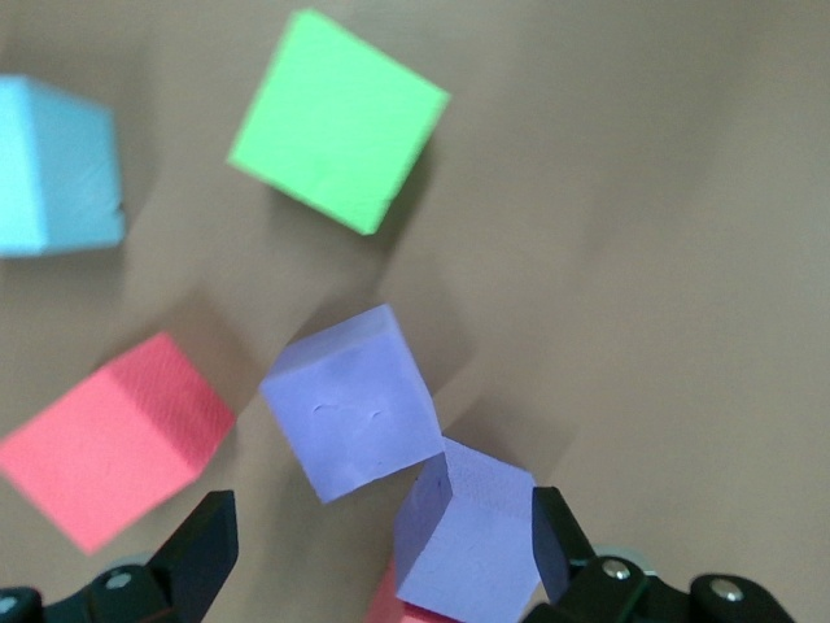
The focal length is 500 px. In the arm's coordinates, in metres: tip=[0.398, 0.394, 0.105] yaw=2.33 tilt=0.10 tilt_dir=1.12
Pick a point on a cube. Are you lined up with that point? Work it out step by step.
Cube: at (339, 123)
Where the gripper would land: (386, 436)
Offset right in the picture ≈ -0.015 m
Offset up in the picture ≈ 0.122 m
Picture right, in the arm's axes = (cos(yaw), sin(yaw)) = (cos(2.33), sin(2.33)) = (-0.688, 0.725)
Picture up, in the arm's axes = (-sin(yaw), cos(yaw)) = (-0.725, -0.688)
Move = offset right * picture right + offset up * picture up = -0.015 * (-0.688, 0.725) + 0.122 * (-0.725, -0.688) = (-0.078, -0.095) m
Target = tip + move = (0.398, 0.394) + (-0.078, -0.095) = (0.320, 0.299) m
Length of the move = sqrt((-0.078)^2 + (-0.095)^2) = 0.123 m
Lined up (within 0.02 m)? 0.123 >= 0.02, so no
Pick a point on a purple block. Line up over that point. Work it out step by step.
Purple block: at (346, 396)
Where the gripper would land: (386, 436)
Offset right in the picture ≈ -0.016 m
Offset up in the picture ≈ 0.018 m
Picture right, in the arm's axes = (cos(yaw), sin(yaw)) = (cos(2.33), sin(2.33)) = (-0.688, 0.725)
Picture up, in the arm's axes = (-sin(yaw), cos(yaw)) = (-0.725, -0.688)
Move = offset right * picture right + offset up * picture up = -0.016 * (-0.688, 0.725) + 0.018 * (-0.725, -0.688) = (-0.002, -0.024) m
Target = tip + move = (0.398, 0.394) + (-0.002, -0.024) = (0.396, 0.370) m
Length of the move = sqrt((-0.002)^2 + (-0.024)^2) = 0.024 m
Lined up before the move (within 0.02 m)? 0.024 >= 0.02, so no
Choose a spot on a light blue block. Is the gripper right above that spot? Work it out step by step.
Light blue block: at (59, 152)
Where the gripper would land: (386, 436)
Offset right in the picture ≈ -0.128 m
Offset up in the picture ≈ 0.115 m
Picture right, in the arm's axes = (cos(yaw), sin(yaw)) = (cos(2.33), sin(2.33)) = (-0.688, 0.725)
Picture up, in the arm's axes = (-sin(yaw), cos(yaw)) = (-0.725, -0.688)
Move = offset right * picture right + offset up * picture up = -0.128 * (-0.688, 0.725) + 0.115 * (-0.725, -0.688) = (0.005, -0.172) m
Target = tip + move = (0.398, 0.394) + (0.005, -0.172) = (0.403, 0.222) m
Length of the move = sqrt(0.005^2 + (-0.172)^2) = 0.172 m
Lined up (within 0.02 m)? 0.172 >= 0.02, so no
